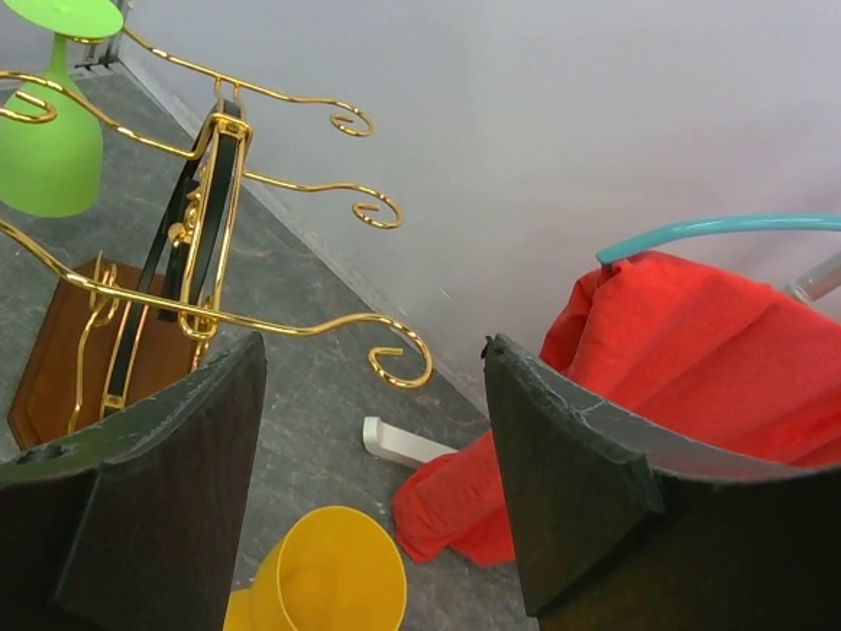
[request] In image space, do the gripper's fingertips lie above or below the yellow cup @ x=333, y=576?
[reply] Above.
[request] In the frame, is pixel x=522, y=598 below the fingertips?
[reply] Yes.
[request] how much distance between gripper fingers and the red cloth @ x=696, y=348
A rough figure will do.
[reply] 30 centimeters.
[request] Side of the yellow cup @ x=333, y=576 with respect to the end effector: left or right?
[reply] Left.
